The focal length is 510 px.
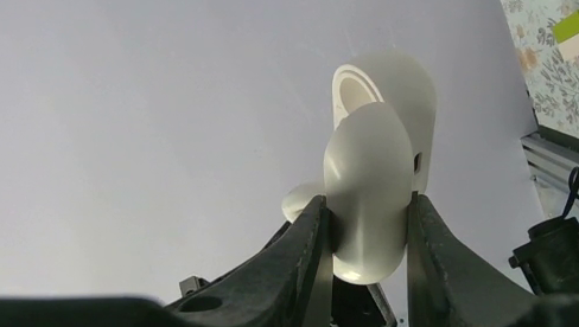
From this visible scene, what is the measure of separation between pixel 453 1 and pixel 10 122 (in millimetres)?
692

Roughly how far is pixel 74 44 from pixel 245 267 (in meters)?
0.787

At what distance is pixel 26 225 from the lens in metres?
0.870

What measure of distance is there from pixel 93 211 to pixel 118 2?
0.323 meters

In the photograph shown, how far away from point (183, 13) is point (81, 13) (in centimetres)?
14.3

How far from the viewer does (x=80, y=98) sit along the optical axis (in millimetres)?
816

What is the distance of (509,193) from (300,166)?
0.358 metres

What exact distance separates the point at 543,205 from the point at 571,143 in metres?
0.216

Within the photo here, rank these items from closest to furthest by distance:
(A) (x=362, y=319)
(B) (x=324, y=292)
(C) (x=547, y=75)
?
(B) (x=324, y=292), (A) (x=362, y=319), (C) (x=547, y=75)

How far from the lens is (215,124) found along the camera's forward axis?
0.821m

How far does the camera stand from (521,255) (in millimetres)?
511

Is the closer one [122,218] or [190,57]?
[190,57]

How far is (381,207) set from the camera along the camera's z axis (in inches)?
4.96

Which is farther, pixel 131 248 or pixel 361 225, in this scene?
pixel 131 248

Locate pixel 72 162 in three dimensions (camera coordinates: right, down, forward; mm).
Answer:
(-324, -2, 842)

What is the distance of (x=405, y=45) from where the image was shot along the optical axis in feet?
2.555

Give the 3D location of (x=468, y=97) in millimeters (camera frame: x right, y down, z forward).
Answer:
(289, -106, 796)

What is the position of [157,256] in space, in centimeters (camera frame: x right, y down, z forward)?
(-20.8, 14.9, 87.8)

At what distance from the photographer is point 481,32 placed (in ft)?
2.522

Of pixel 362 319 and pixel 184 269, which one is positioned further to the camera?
pixel 184 269

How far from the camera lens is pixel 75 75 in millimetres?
808

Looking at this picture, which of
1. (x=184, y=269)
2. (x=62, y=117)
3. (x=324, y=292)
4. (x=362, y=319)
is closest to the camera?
(x=324, y=292)

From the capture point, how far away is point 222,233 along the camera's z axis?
2.841 ft
